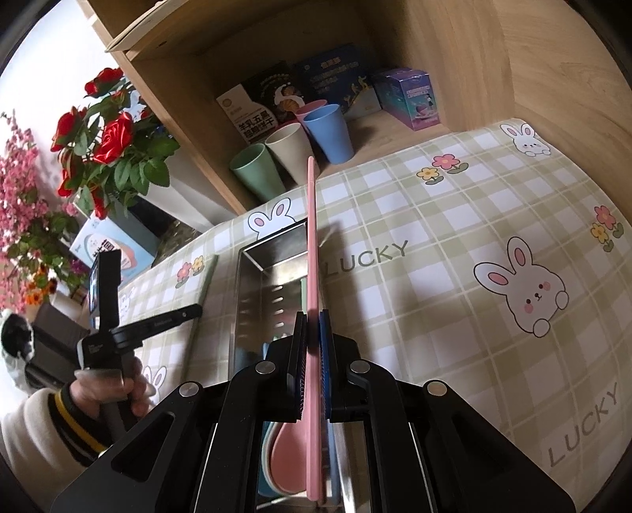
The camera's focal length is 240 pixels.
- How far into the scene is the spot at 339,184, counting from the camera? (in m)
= 0.347
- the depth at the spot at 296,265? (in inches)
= 11.4
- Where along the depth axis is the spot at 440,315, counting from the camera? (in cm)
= 17.8
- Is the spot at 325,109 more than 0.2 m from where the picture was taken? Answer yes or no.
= Yes.
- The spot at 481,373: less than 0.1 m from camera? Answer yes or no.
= No.
